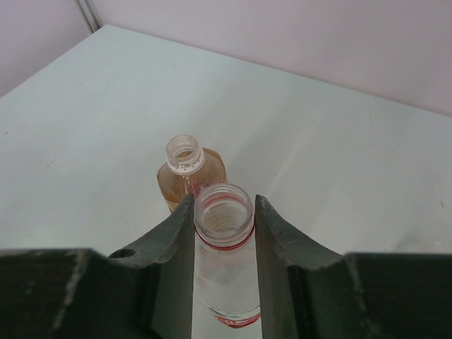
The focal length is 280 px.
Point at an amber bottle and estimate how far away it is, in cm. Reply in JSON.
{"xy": [187, 166], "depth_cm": 22.2}
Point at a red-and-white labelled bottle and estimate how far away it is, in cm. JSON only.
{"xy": [226, 283], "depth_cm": 16.5}
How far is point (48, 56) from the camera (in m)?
0.671
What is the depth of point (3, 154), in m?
0.475
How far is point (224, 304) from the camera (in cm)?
18.1
